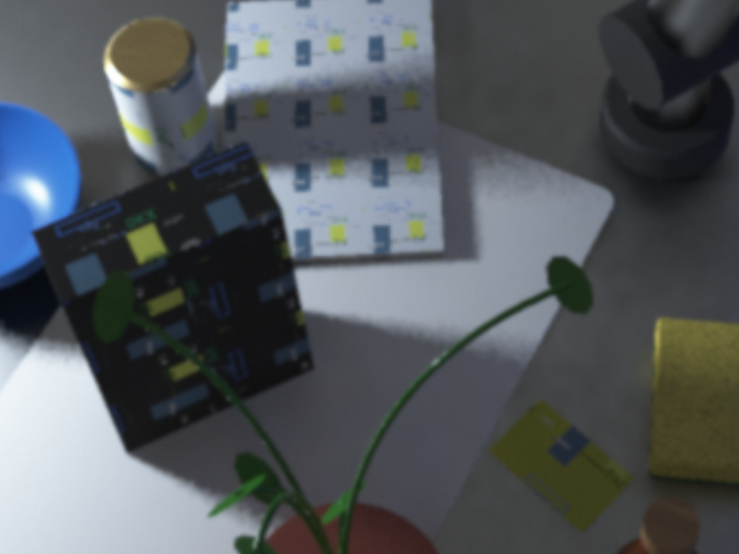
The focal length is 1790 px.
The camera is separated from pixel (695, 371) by 1.23 m.
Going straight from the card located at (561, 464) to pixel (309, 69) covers 0.38 m.
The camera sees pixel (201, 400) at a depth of 1.24 m.
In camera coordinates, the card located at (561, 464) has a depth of 1.24 m.
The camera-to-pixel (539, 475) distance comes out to 1.23 m.
